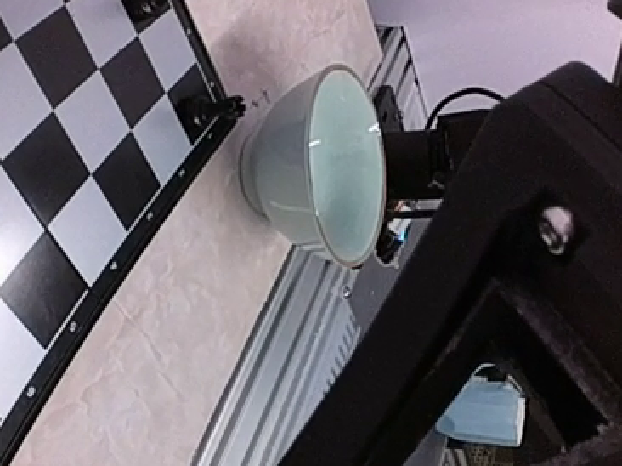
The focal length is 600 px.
the spot at [216, 245] distance from viewpoint = 34cm
nearest pick (the spot at [56, 99], the spot at [286, 221]) = The spot at [56, 99]
sensor-to-spot at [568, 135] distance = 8cm
the spot at [89, 385]/the spot at [500, 380] closer to camera = The spot at [89, 385]
the spot at [593, 392] depth estimate = 7cm
straight-line distance the spot at [89, 385] to the spot at [593, 392] = 22cm
est. distance the spot at [216, 245] to the spot at [286, 221] = 4cm
